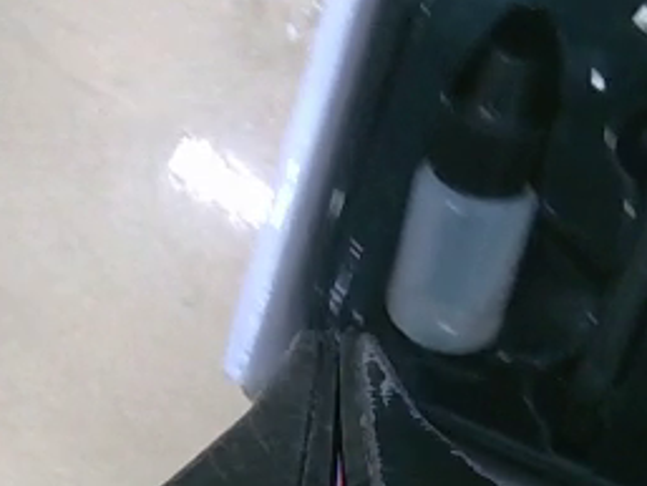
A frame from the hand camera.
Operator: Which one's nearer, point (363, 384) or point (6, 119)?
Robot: point (363, 384)
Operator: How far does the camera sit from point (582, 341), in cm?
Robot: 16.5
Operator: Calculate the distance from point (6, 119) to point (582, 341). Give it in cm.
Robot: 17.2
